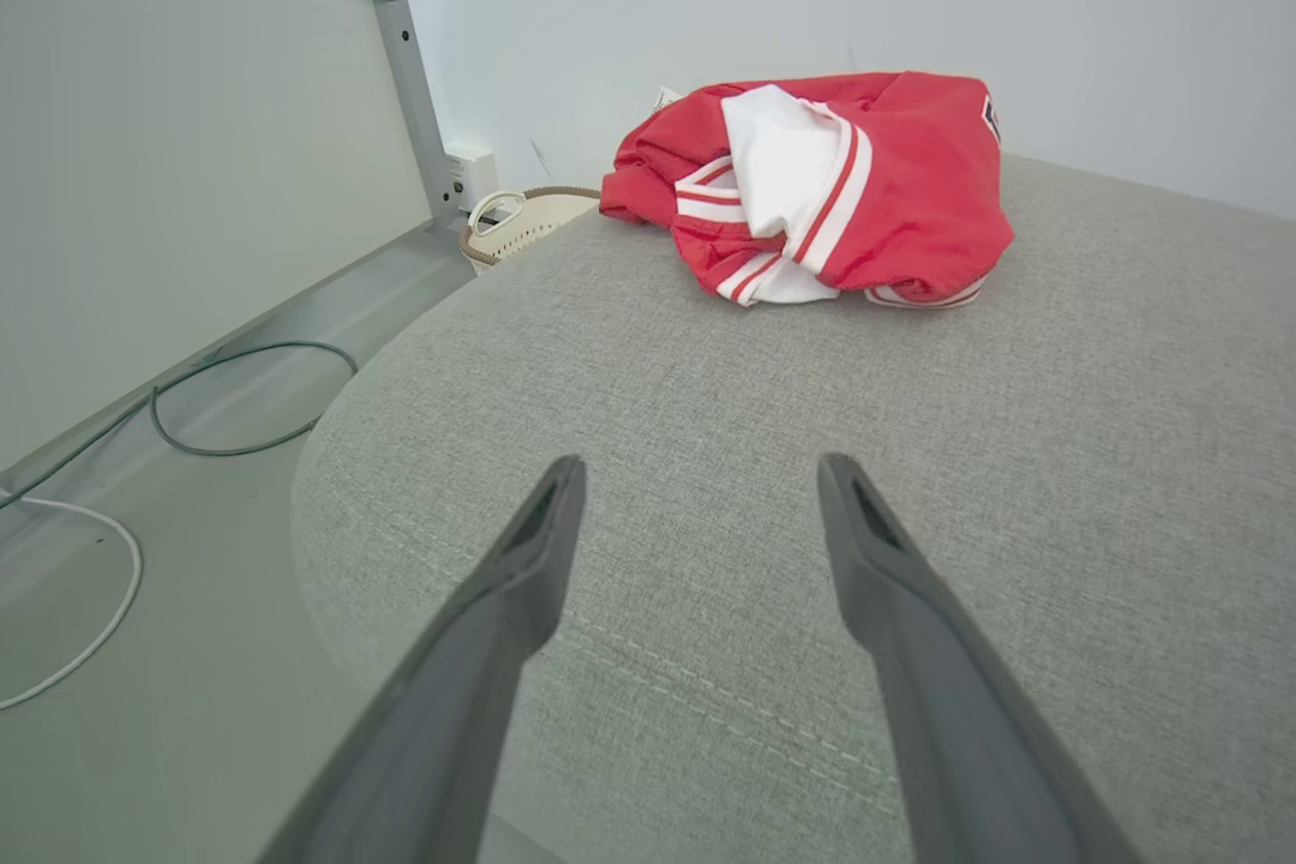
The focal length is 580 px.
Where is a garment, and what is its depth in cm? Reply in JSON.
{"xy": [815, 181], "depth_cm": 22.9}
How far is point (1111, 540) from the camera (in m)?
0.171
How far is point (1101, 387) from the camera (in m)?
0.207
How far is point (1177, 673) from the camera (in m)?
0.149
